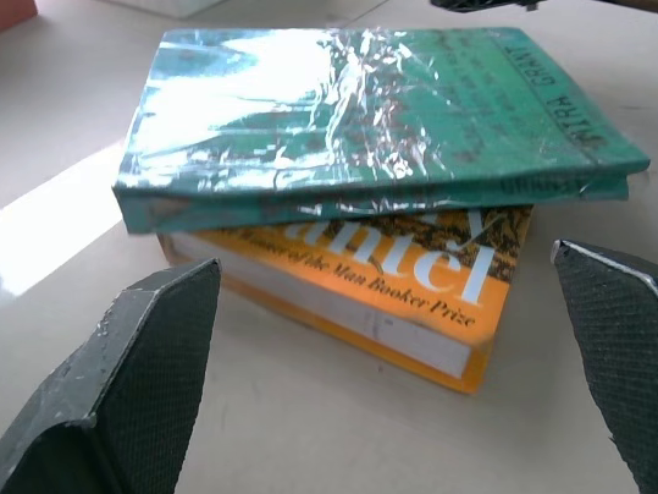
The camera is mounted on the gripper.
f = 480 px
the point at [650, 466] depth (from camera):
6.8 cm.
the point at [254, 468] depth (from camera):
16.4 cm.
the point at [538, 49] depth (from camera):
29.3 cm.
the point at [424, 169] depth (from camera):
20.2 cm.
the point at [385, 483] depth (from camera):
16.1 cm.
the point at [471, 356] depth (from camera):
16.8 cm.
